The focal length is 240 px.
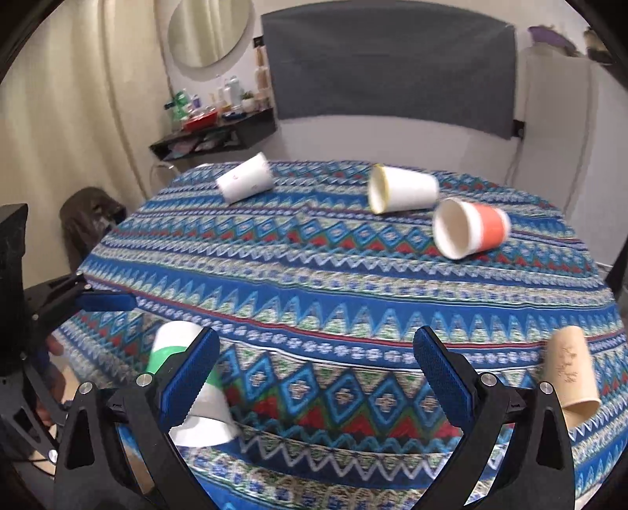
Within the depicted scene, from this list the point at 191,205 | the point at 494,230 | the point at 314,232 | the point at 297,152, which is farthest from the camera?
the point at 297,152

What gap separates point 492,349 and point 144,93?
1587 millimetres

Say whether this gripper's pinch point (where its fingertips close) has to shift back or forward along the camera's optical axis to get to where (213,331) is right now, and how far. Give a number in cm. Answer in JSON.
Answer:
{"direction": "back", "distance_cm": 2.5}

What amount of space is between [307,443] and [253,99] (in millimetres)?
1283

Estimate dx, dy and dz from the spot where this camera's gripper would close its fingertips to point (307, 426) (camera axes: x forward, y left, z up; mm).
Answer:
(22, 5, -87)

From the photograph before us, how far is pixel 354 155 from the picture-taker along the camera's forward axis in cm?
108.2

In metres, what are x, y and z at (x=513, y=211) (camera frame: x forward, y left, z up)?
(0.321, -0.369, 0.092)

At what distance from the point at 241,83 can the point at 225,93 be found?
0.10m

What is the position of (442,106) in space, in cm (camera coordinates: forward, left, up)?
(76.3, -55.7, 66.3)

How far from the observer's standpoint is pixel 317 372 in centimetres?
18.5

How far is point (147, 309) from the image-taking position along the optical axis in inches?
9.72

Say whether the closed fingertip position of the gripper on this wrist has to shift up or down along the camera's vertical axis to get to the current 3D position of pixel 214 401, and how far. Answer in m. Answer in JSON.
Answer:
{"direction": "down", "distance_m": 0.056}

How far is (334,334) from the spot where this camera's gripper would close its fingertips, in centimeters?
8.8

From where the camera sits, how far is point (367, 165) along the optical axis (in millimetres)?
469

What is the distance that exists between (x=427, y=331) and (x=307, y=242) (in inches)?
8.75

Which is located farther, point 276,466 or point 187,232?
point 187,232

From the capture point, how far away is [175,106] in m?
0.97

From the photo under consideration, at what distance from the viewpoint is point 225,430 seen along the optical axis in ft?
0.41

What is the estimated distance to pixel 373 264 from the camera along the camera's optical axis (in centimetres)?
26.7

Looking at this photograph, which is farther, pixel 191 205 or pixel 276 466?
pixel 191 205

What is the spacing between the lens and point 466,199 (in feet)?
1.16

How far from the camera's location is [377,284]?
247 mm

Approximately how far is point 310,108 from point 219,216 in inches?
34.64

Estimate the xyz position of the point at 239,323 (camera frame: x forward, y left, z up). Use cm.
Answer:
(22.7, 7.2, -6.2)

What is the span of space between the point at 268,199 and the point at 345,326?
27.4 cm

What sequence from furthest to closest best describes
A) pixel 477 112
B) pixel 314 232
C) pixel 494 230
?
pixel 477 112 → pixel 314 232 → pixel 494 230

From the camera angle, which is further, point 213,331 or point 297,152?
point 297,152
